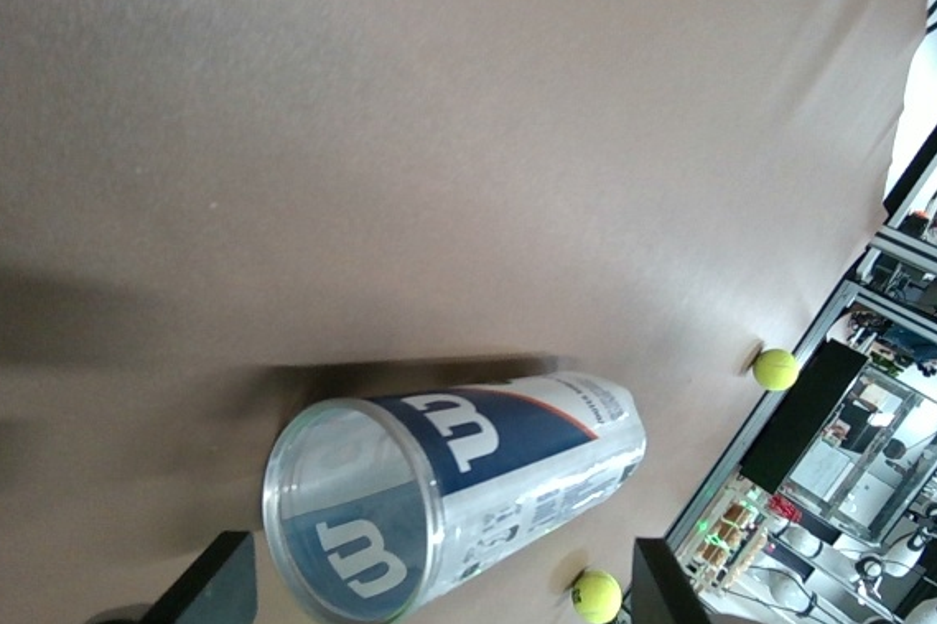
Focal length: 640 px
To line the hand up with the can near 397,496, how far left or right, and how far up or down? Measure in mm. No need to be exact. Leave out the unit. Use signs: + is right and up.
-18, +5
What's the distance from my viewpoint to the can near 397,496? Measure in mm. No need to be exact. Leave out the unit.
206
